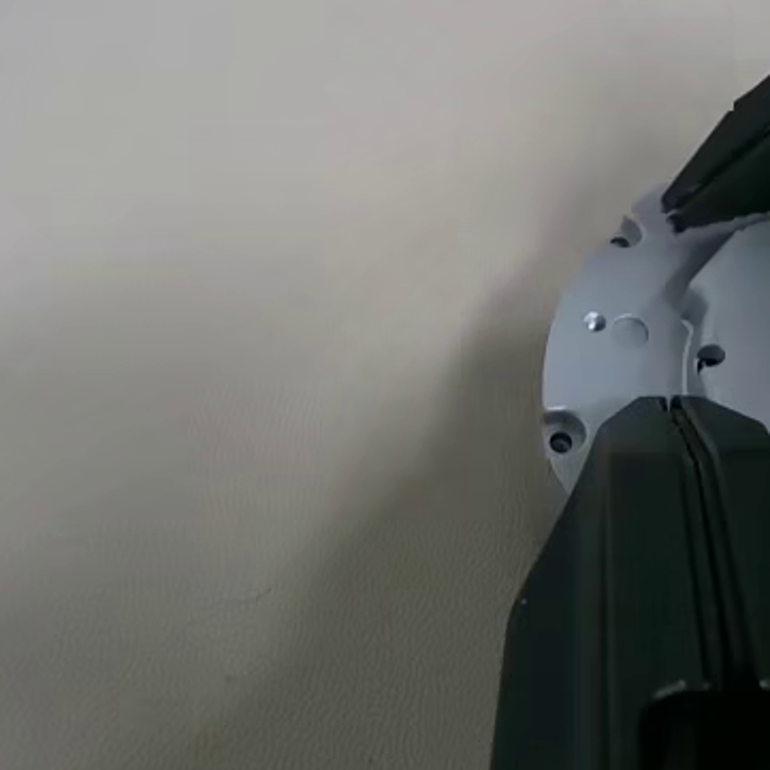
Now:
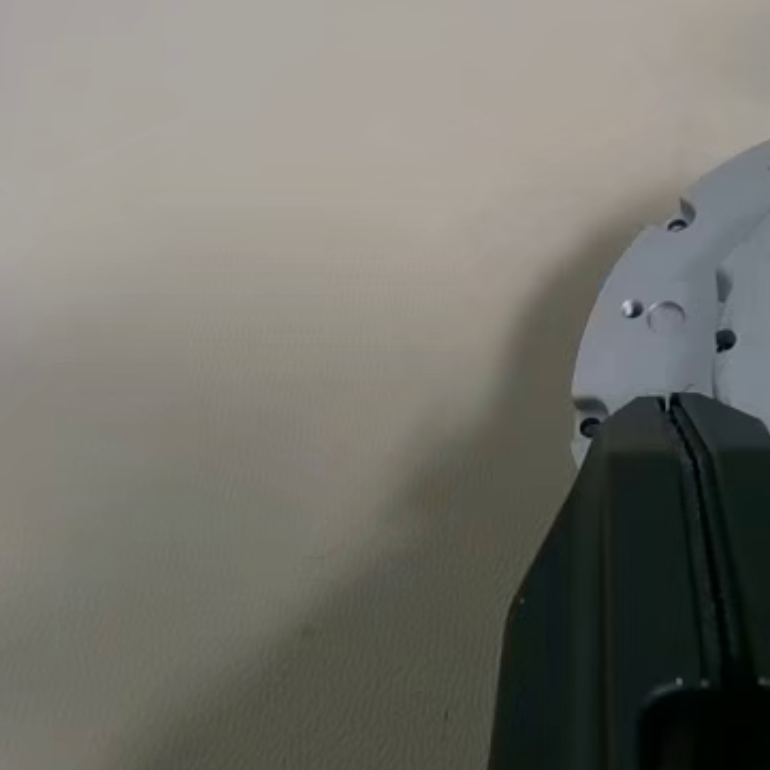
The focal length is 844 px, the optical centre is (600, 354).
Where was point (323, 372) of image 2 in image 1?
[299, 382]
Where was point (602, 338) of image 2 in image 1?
[566, 350]
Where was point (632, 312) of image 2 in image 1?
[596, 325]
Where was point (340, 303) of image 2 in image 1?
[315, 315]
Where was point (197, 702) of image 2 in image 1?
[183, 705]
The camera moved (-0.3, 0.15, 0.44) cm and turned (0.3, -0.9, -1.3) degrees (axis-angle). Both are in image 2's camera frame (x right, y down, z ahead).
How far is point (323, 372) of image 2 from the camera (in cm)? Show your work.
In image 1: (299, 382)
Lens distortion: small
Without the rotation = (299, 382) rotated by (-0.3, 0.9, 1.3) degrees = (313, 380)
Disparity in x = 313 - 323 = -10 px
Pixels from centre = 313 - 600 = -287 px
Depth = (focal length × move right - pixels from centre × move ahead) / disparity = (844 × (-0.3) - (-287) × 0.44) / (-10) = (-253.2 - (-126.28)) / (-10) = -126.92 / (-10) = 12.7 cm
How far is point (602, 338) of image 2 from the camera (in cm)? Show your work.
In image 1: (566, 350)
Lens distortion: small
Without the rotation = (566, 350) rotated by (-0.3, 0.9, 1.3) degrees = (579, 354)
Disparity in x = 579 - 602 = -23 px
Pixels from centre = 579 - 600 = -21 px
Depth = (focal length × move right - pixels from centre × move ahead) / disparity = (844 × (-0.3) - (-21) × 0.44) / (-23) = (-253.2 - (-9.24)) / (-23) = -243.96 / (-23) = 10.6 cm
